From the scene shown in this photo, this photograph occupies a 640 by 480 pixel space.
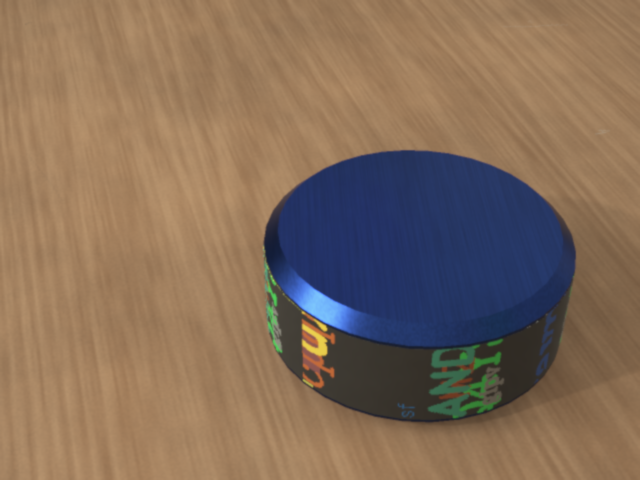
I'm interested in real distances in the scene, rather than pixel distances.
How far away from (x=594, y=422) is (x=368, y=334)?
68mm

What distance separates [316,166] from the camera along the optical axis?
0.359 meters

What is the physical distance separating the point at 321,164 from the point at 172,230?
0.063m

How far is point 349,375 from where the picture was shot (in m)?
0.254

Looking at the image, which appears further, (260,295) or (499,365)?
(260,295)

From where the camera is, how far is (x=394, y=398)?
0.834 feet

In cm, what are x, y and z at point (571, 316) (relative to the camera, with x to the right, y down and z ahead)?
(7.4, 2.3, 29.6)

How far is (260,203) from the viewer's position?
1.119ft

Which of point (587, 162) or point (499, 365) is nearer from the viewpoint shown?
point (499, 365)

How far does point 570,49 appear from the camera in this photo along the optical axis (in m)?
0.430

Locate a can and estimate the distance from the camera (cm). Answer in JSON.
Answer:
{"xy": [417, 284], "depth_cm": 25.4}

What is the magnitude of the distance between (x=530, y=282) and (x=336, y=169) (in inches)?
2.78

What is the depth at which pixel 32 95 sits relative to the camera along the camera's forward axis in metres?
0.399

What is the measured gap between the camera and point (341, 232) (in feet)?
0.889

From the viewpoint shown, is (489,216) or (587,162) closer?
(489,216)

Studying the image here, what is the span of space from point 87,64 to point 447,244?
0.215m

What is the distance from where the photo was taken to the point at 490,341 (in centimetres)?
24.4

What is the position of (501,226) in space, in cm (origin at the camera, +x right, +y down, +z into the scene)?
(4.9, -0.4, 27.3)
